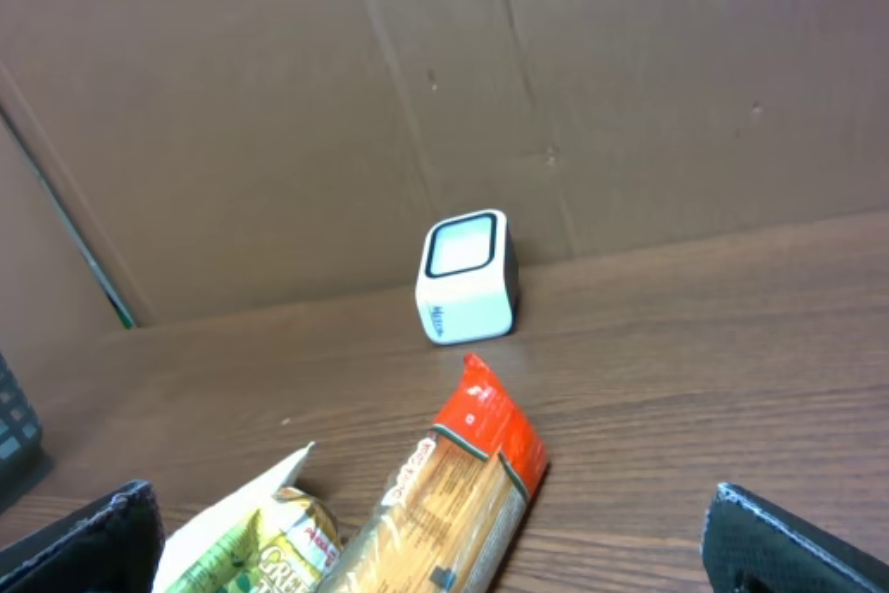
how far do the fingers have to go forward to get to the pasta packet near (414, 571)
11.8 cm

After going 9 cm forward, am I still short of the green packet near (247, 561)? Return a boolean.
true

left or right for the green packet near (247, 561)
left

left/right distance from the fingertips to the pasta packet near (414, 571)
0.9 cm left

